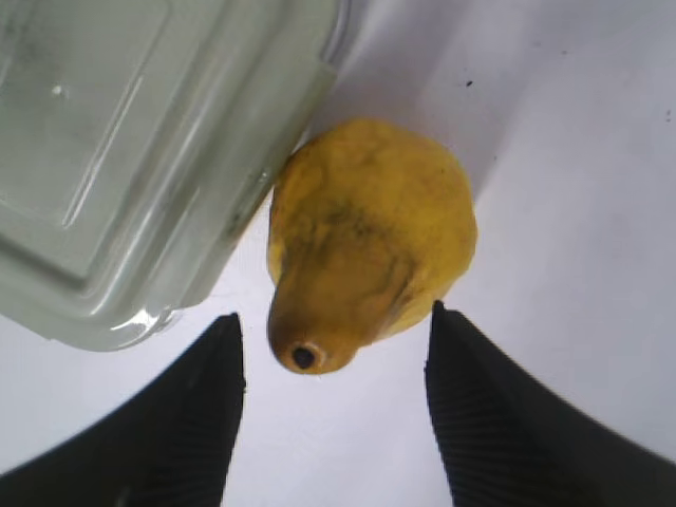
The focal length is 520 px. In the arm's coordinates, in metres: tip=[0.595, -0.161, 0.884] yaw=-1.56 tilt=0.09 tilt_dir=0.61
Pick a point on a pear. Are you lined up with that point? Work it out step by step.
Pear: pixel (370, 248)
Going straight down, the gripper lands at: (335, 338)
Offset right in the image ≈ 0.009 m
Offset up in the image ≈ 0.015 m
Image right, in the arm's axes = (cos(yaw), sin(yaw)) = (cos(-1.56), sin(-1.56)) = (0.011, -1.000)
Image up, in the arm's axes = (-sin(yaw), cos(yaw)) = (1.000, 0.011)
Move = offset right × image right + offset up × image up = 0.009 × (0.011, -1.000) + 0.015 × (1.000, 0.011) = (0.015, -0.009) m
Goal = tip + move = (0.595, -0.161) + (0.015, -0.009) = (0.610, -0.170) m
Length of the move = √(0.015² + (-0.009)²) = 0.017 m
Lined up (within 0.02 m)? 0.017 < 0.02, so yes
